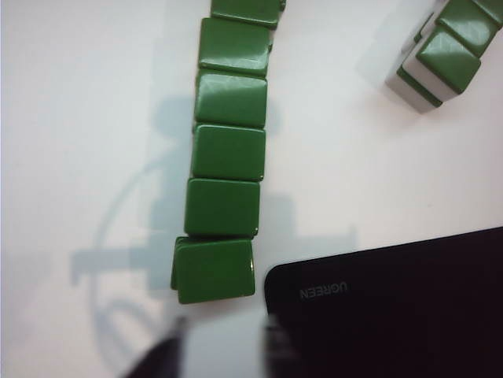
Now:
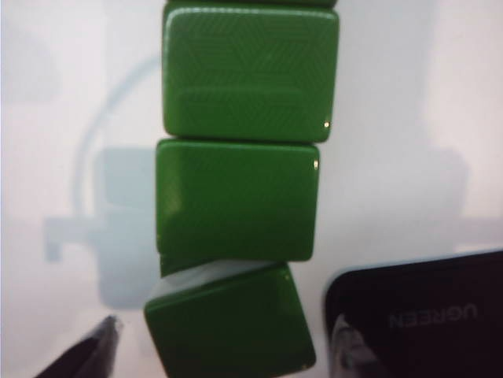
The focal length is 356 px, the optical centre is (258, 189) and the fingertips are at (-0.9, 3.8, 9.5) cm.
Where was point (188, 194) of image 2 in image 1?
[201, 202]
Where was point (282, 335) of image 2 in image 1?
[245, 273]
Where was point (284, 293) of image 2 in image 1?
[246, 250]
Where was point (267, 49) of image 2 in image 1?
[238, 141]
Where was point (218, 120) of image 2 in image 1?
[217, 169]
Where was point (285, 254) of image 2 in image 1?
[246, 230]
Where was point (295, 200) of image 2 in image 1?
[249, 205]
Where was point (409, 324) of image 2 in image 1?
[311, 296]
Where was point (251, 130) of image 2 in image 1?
[230, 174]
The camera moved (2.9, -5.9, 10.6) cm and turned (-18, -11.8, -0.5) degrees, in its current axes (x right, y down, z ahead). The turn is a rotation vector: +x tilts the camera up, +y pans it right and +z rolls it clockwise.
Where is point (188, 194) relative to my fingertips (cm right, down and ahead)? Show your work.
In image 1: (201, 202)
Lens distortion: small
Corrected for the turn = (201, 202) rotated by (18, 11.8, 0.5) degrees = (275, 87)
Shift in y = 87 - 194 = -107 px
Pixels from centre = 87 - 189 = -102 px
Depth = (focal length * move down - pixels from centre * move ahead) / shift = (356 * (-5.9) - (-102) * 10.6) / (-107) = (-2100.4 - (-1081.2)) / (-107) = -1019.2 / (-107) = 9.5 cm
Right of the camera = (x - centre x) * depth / focal length = (188 - 258) * 9.5 / 356 = -1.9 cm
Down from the camera = (y - centre y) * depth / focal length = (194 - 189) * 9.5 / 356 = 0.1 cm
Offset = (right, down, depth) - fingertips = (-1.9, 0.1, 9.5) - (-0.9, 3.8, 9.5) = (-1.0, -3.7, 0.0) cm
Between the fingers? no
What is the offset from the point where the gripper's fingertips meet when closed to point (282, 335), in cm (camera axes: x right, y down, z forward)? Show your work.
In image 1: (245, 273)
Lens distortion: small
Corrected for the turn = (245, 273) rotated by (18, 11.8, 0.5) degrees = (319, 160)
Shift in y = 160 - 335 = -175 px
Pixels from centre = 160 - 189 = -29 px
Depth = (focal length * move down - pixels from centre * move ahead) / shift = (356 * (-5.9) - (-29) * 10.6) / (-175) = (-2100.4 - (-307.4)) / (-175) = -1793 / (-175) = 10.2 cm
Right of the camera = (x - centre x) * depth / focal length = (282 - 258) * 10.2 / 356 = 0.7 cm
Down from the camera = (y - centre y) * depth / focal length = (335 - 189) * 10.2 / 356 = 4.2 cm
Offset = (right, down, depth) - fingertips = (0.7, 4.2, 10.2) - (-0.9, 3.8, 9.5) = (1.6, 0.4, 0.7) cm
Between the fingers? yes
